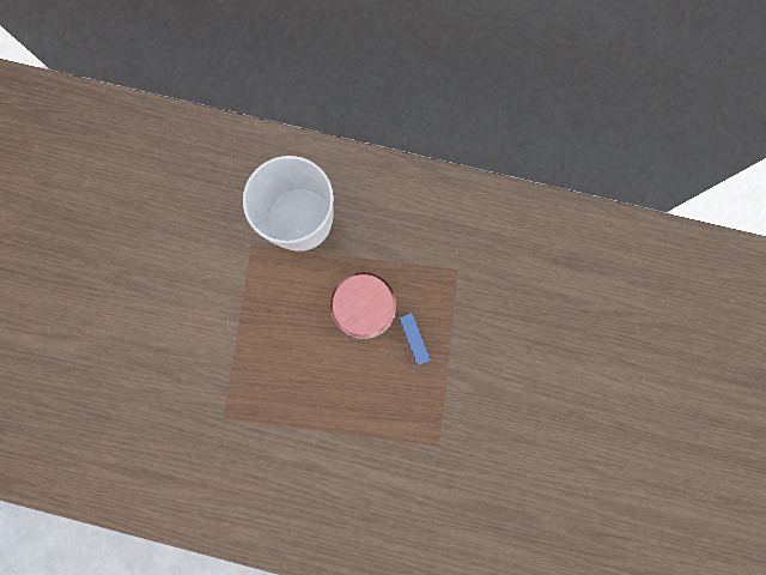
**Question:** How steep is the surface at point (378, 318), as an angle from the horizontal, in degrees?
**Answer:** approximately 0 deg

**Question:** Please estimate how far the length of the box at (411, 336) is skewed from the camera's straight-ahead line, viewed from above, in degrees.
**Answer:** approximately 19 deg

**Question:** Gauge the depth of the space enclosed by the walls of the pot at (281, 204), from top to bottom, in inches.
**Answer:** approximately 3.4 inches

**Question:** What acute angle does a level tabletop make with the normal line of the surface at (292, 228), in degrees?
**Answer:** approximately 90 deg

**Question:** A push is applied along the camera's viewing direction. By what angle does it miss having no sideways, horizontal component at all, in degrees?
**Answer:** approximately 8 deg

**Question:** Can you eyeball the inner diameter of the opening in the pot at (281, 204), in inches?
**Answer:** approximately 4.0 inches

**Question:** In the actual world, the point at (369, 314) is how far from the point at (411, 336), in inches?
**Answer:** approximately 2.5 inches

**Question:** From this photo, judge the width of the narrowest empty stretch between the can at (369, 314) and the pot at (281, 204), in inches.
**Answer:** approximately 2.3 inches

